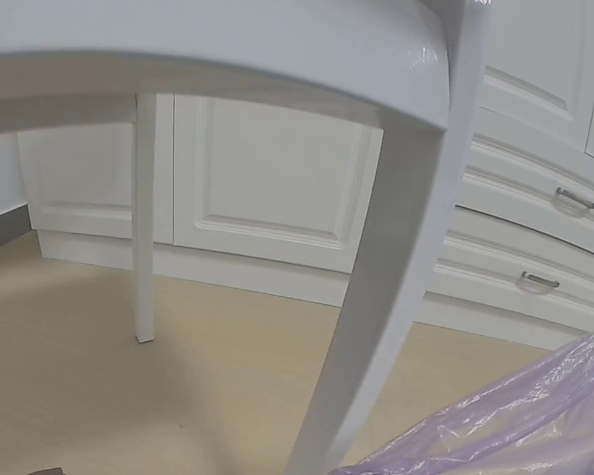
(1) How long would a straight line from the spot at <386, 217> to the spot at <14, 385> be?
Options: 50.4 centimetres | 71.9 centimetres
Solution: 50.4 centimetres
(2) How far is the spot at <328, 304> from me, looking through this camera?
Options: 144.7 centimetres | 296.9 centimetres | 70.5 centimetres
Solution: 70.5 centimetres
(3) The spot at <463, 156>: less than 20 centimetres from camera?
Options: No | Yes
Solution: Yes
